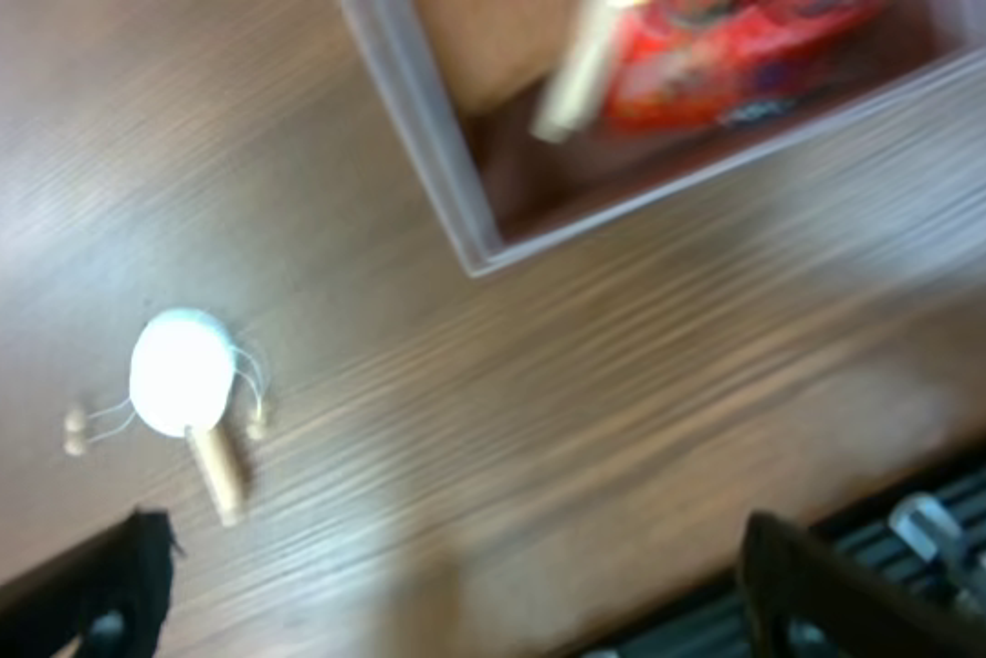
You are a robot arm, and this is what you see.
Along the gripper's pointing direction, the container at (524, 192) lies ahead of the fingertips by 22 centimeters.
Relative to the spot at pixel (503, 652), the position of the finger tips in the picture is higher.
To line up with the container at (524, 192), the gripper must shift right.
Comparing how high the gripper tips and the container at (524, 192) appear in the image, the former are lower.
